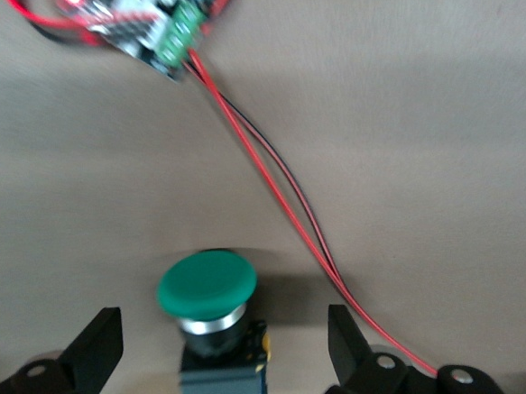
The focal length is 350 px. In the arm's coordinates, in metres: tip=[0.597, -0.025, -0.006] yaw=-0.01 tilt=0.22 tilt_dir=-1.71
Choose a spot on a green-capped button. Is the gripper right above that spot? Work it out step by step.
Green-capped button: pixel (208, 285)
Going straight down, the gripper lands at: (227, 313)
Gap right in the image ≈ -0.004 m
Gap up in the image ≈ 0.029 m
Image right, in the arm's axes = (cos(yaw), sin(yaw)) = (cos(-0.01), sin(-0.01)) = (1.000, -0.010)
Image up, in the arm's axes = (-sin(yaw), cos(yaw)) = (0.010, 1.000)
Move = gap right × image right + gap up × image up = -0.004 × (1.000, -0.010) + 0.029 × (0.010, 1.000) = (-0.004, 0.029) m
Goal = tip + move = (0.597, -0.025) + (-0.004, 0.029) = (0.593, 0.004) m
Distance to move = √((-0.004)² + 0.029²) = 0.029 m
Lined up (within 0.02 m)? 0.029 ≥ 0.02, so no
